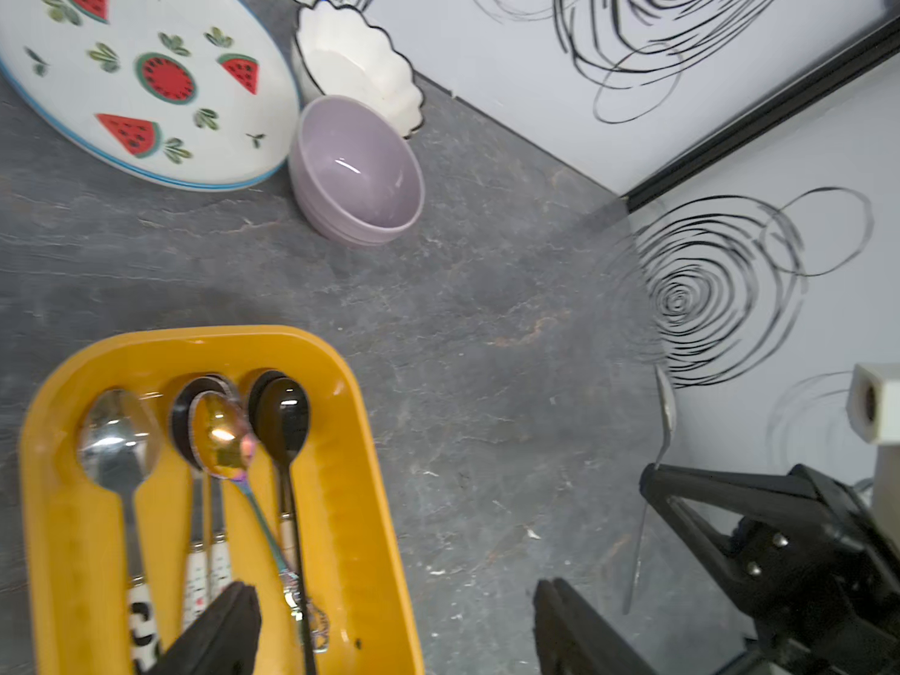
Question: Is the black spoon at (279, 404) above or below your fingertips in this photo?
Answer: above

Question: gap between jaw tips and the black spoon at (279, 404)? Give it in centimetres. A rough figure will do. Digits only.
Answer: 19

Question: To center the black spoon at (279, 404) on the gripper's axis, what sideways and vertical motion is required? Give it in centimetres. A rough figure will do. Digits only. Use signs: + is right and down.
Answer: [-8, 5]

